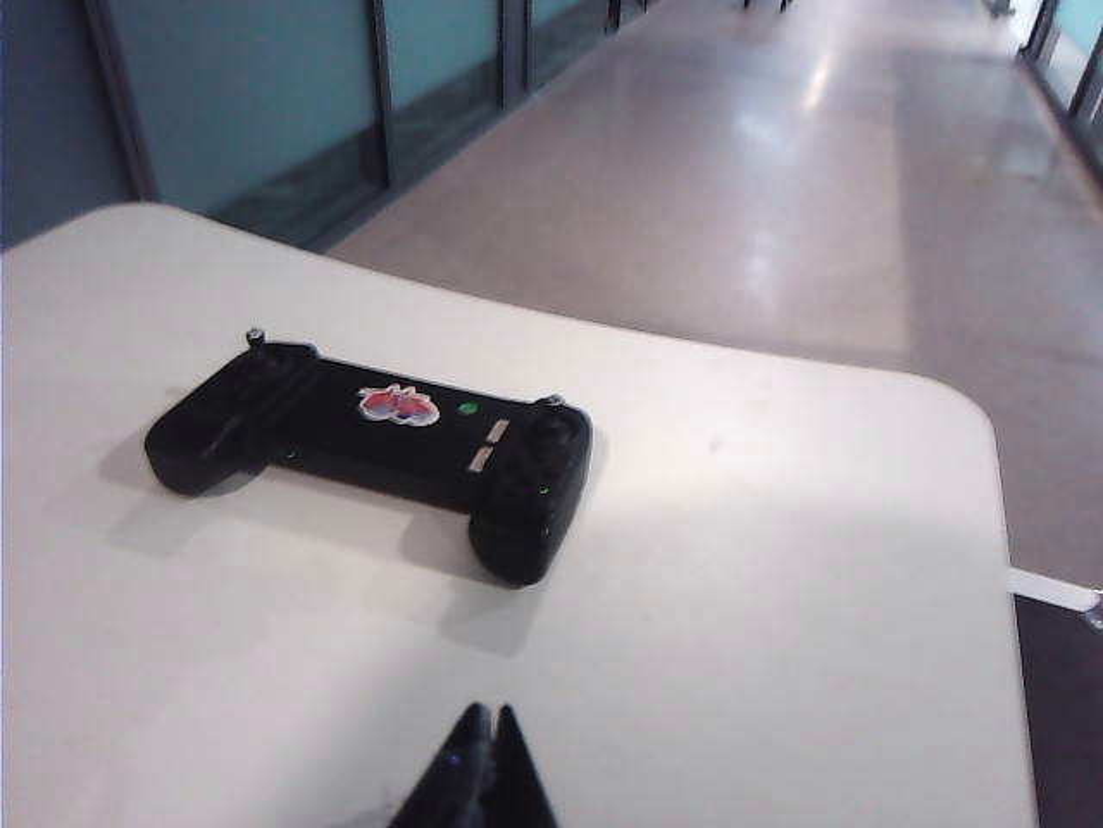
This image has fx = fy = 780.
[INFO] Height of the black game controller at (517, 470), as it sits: 4.1 cm
